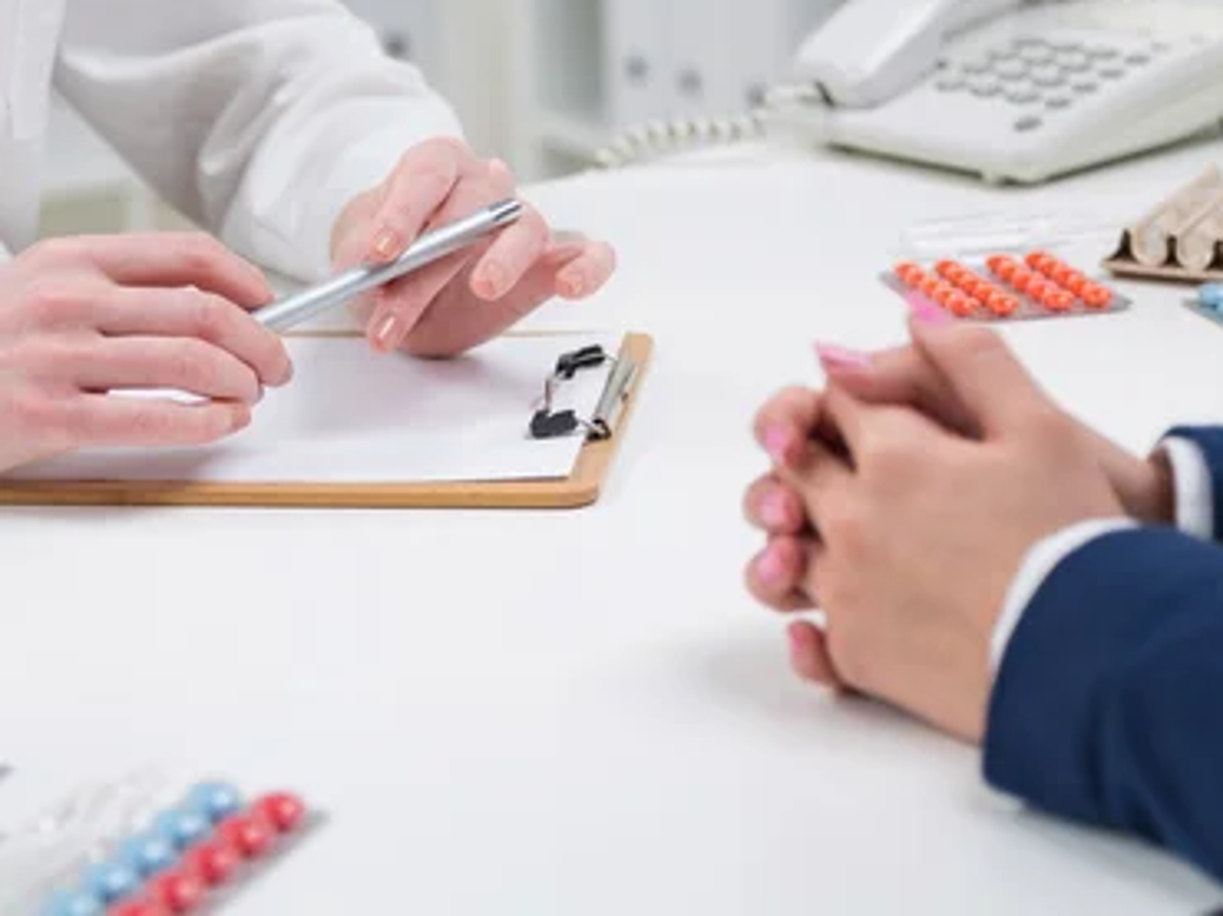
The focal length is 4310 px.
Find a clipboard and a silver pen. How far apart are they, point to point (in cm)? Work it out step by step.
Clipboard: at (312, 494), depth ≈ 138.8 cm
Silver pen: at (388, 269), depth ≈ 149.1 cm
Difference in the image plane ≈ 7.6 cm
Depth difference = 149.1 − 138.8 = 10.3 cm
Distance = √(difference in the image plane² + depth difference²) = √(7.6² + 10.3²) = 12.8 cm
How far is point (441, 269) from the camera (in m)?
1.506
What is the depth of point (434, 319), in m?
1.517
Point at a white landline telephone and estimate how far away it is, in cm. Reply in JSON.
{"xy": [1042, 57], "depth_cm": 186.9}
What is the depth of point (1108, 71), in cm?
182.8
